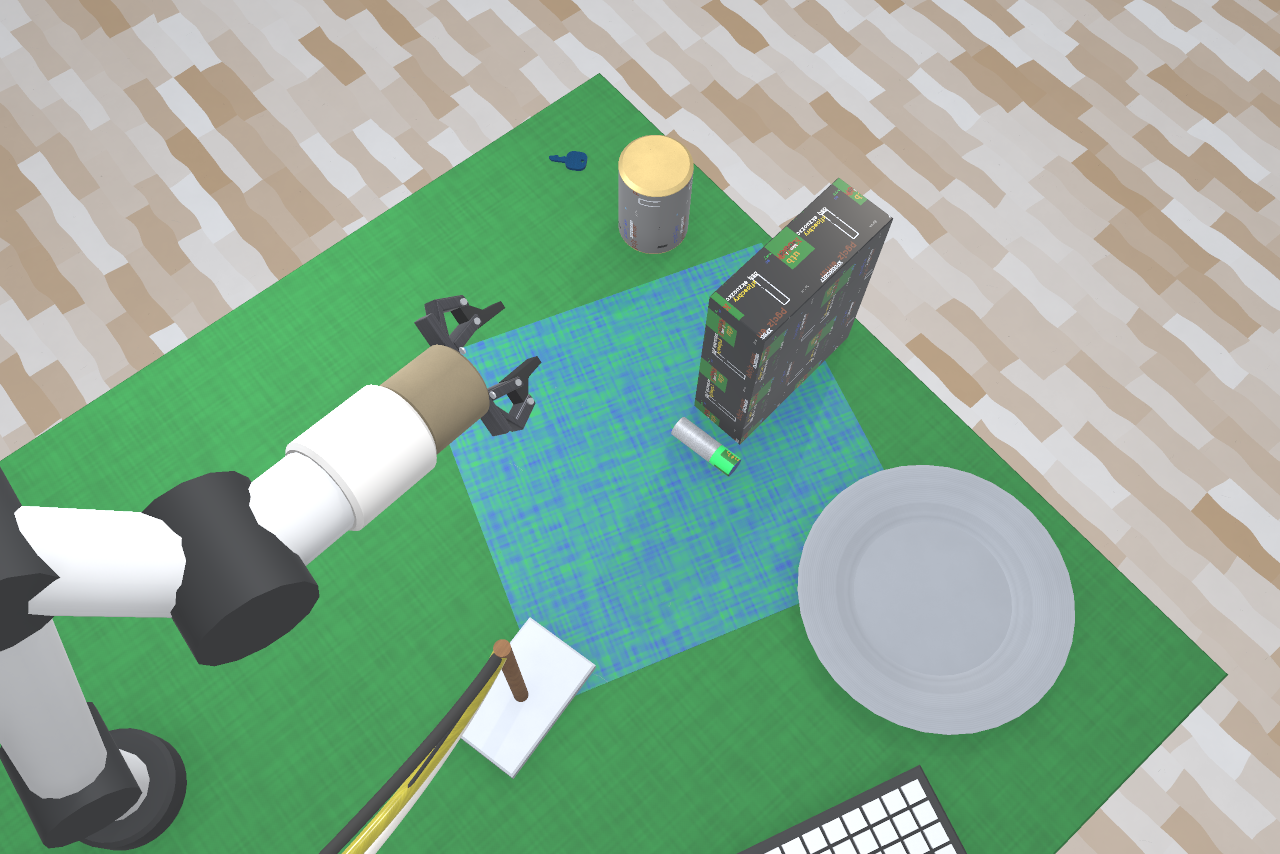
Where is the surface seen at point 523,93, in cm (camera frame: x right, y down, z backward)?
(-23.8, -68.3, -233.9)

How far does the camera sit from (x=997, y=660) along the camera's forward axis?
3.367ft

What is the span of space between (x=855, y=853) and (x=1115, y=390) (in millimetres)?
1394

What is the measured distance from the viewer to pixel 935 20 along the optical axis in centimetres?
243.6

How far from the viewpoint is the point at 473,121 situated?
2308 millimetres

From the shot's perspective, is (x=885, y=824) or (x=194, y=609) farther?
(x=885, y=824)

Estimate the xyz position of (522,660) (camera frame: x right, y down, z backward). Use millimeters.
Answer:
(-104, 206, -1010)

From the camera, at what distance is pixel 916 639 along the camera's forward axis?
1.035 m

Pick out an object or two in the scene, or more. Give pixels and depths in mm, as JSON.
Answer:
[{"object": "key", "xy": [572, 160], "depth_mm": 1245}, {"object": "battery", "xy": [706, 446], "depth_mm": 1091}]

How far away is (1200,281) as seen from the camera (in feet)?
7.160

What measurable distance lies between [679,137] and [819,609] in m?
1.472

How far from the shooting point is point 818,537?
1062 mm

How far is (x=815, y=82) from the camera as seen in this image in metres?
2.363

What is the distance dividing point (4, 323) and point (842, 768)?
1.811 meters

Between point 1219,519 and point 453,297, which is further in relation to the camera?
point 1219,519

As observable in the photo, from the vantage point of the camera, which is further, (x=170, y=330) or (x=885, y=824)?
(x=170, y=330)

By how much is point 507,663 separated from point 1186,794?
140.4 cm

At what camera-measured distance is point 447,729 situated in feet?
2.684
